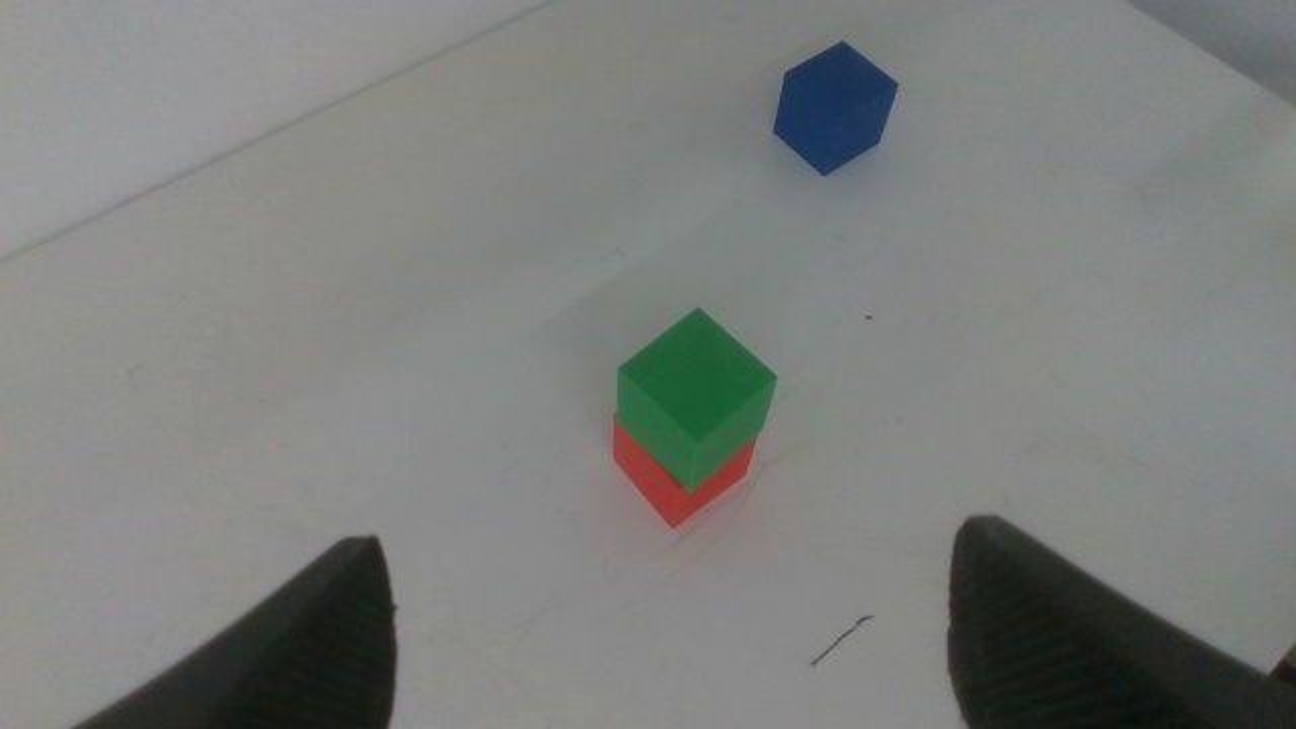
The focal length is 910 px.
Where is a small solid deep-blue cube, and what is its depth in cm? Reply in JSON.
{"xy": [839, 92], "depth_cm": 57.8}
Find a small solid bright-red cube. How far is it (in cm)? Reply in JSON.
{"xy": [677, 503], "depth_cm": 44.2}
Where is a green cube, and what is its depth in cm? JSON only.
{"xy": [695, 383], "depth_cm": 38.6}
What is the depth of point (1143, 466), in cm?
49.1
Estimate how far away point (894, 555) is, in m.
0.47
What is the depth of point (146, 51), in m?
0.50
